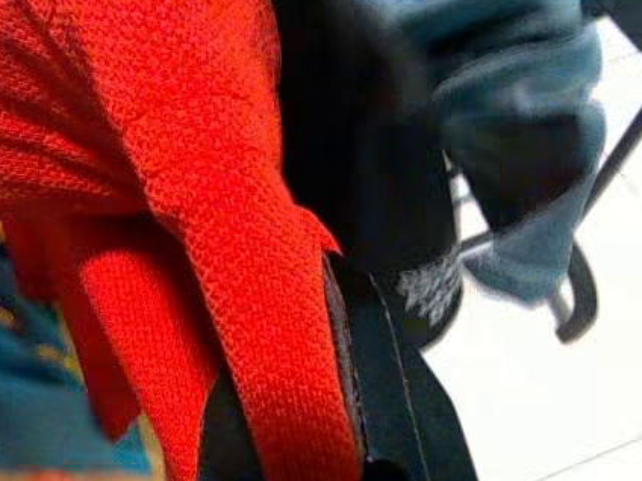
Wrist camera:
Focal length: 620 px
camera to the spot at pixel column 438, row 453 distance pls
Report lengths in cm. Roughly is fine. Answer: Approximately 7 cm.
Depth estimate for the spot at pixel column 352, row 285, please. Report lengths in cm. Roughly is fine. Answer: Approximately 9 cm.
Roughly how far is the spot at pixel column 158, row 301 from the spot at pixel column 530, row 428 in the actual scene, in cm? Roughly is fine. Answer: Approximately 86 cm.
